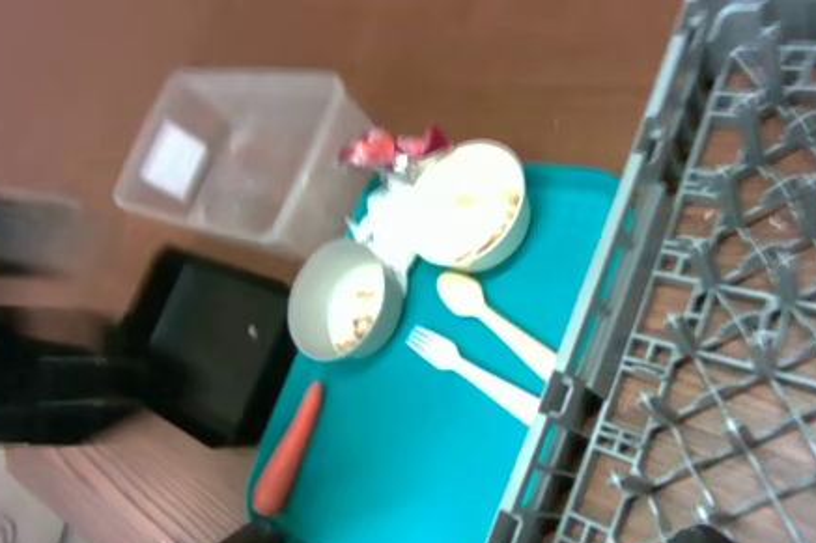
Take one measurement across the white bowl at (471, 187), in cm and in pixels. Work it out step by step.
Physical span ≈ 12.1 cm
Opposite edges: (470, 142), (470, 271)
Span in pixels = 271 - 142 = 129 px
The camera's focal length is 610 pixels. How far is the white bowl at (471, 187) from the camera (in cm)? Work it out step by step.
Depth = focal length · physical span / span in pixels = 610 · 12.1 / 129 = 57.2 cm
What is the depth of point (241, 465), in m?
0.638
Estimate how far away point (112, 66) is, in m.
0.853
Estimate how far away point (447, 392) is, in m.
0.540
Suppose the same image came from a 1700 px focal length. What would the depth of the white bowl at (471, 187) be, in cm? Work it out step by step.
Depth = focal length · physical span / span in pixels = 1700 · 12.1 / 129 = 159.5 cm
